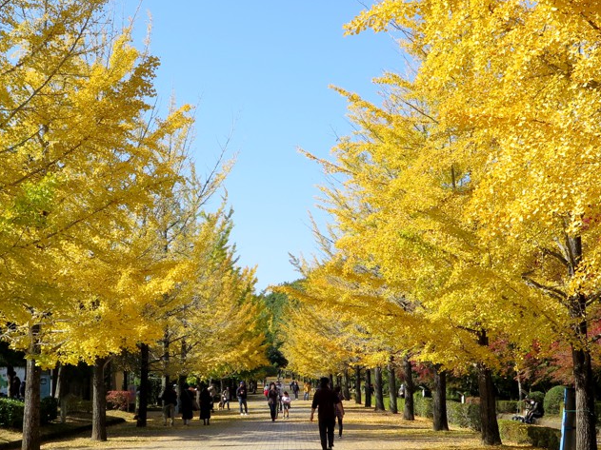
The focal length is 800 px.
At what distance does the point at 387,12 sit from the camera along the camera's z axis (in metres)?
7.41

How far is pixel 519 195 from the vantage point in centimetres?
701

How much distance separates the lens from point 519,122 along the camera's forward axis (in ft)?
22.6

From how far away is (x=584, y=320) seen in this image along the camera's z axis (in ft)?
39.1

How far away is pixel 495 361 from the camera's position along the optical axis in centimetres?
1430

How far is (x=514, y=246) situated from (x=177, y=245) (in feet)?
49.9

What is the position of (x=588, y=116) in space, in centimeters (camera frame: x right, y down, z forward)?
(226, -86, 641)

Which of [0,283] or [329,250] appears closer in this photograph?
[0,283]

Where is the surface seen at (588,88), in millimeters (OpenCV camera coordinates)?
(2484, -1191, 7038)

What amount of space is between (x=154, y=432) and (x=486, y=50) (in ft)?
70.7

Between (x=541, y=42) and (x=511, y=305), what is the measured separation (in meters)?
5.38

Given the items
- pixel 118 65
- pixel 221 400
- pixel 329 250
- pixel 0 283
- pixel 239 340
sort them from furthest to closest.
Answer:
pixel 221 400 → pixel 239 340 → pixel 329 250 → pixel 118 65 → pixel 0 283

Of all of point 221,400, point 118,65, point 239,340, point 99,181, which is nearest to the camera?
point 99,181

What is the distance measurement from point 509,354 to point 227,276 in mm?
15987

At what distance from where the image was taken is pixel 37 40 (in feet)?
32.1

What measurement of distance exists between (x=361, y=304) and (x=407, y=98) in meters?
5.66

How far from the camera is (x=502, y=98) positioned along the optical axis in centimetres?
709

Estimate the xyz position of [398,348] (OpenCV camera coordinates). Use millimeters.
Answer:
(2417, 3052, 20283)

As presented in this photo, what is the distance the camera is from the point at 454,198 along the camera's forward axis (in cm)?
1255

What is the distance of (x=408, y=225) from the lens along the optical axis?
1257 cm

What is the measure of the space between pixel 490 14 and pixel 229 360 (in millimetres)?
25357

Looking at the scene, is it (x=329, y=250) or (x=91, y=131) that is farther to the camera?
(x=329, y=250)

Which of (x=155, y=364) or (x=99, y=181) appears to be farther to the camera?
(x=155, y=364)
